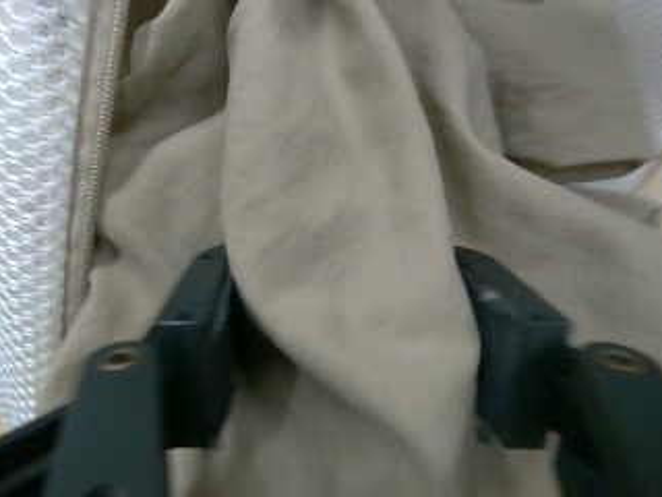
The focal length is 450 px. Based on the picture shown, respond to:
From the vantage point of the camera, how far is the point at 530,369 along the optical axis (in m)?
0.07

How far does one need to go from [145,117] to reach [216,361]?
68 mm

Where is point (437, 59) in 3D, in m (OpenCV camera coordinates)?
(0.032, -0.056, 0.135)

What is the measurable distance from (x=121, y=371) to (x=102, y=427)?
10mm

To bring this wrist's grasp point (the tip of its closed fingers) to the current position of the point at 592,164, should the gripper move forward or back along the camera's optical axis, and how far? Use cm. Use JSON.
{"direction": "forward", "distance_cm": 7.4}

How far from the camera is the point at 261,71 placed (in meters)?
0.09

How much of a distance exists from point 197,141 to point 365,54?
41 mm

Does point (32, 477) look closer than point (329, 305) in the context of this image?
Yes

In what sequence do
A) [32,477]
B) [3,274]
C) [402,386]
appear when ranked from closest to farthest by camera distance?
[32,477] → [402,386] → [3,274]

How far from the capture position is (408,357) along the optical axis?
7.9 centimetres

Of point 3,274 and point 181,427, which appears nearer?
point 181,427

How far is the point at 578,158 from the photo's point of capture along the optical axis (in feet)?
0.60

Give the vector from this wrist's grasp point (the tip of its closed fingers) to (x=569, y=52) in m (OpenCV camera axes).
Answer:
(0.085, -0.079, 0.058)

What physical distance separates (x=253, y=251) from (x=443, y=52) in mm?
92

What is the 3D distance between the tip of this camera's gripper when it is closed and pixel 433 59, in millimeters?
72

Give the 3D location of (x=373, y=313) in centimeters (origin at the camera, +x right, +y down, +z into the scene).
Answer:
(0.8, 1.2, 8.2)

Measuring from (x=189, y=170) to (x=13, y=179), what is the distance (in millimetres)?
38

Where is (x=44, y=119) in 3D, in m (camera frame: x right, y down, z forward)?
(-0.059, -0.027, 0.088)

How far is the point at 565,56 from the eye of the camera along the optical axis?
0.560 ft

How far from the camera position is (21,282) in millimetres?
101

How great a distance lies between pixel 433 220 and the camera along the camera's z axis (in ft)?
0.29

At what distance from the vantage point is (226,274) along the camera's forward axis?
0.09 m

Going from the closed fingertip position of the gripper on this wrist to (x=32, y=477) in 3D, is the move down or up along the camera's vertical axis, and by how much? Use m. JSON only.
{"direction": "down", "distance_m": 0.024}

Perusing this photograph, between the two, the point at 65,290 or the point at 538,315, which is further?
the point at 65,290

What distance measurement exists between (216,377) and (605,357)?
0.199 ft

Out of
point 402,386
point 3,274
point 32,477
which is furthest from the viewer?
point 3,274

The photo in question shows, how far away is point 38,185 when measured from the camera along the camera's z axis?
3.64 inches
